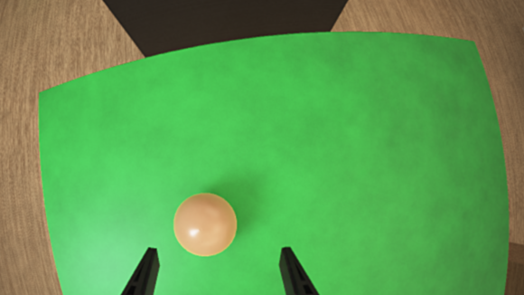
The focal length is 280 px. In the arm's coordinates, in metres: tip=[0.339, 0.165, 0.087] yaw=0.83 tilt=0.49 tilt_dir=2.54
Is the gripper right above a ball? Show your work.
Ball: pixel (205, 224)
Where the gripper would land: (227, 228)
Error right in the picture ~ -0.018 m
Error up in the picture ~ 0.004 m
Picture right, in the arm's axes = (cos(yaw), sin(yaw)) = (cos(0.83), sin(0.83)) = (0.675, 0.738)
Picture up, in the arm's axes = (-sin(yaw), cos(yaw)) = (-0.738, 0.675)
Move = error right * picture right + error up * picture up = -0.018 * (0.675, 0.738) + 0.004 * (-0.738, 0.675) = (-0.015, -0.011) m
Target = tip + move = (0.339, 0.165) + (-0.015, -0.011) = (0.324, 0.154) m
Distance to move = sqrt((-0.015)**2 + (-0.011)**2) = 0.019 m
Lined up (within 0.02 m)? 0.019 < 0.02, so yes
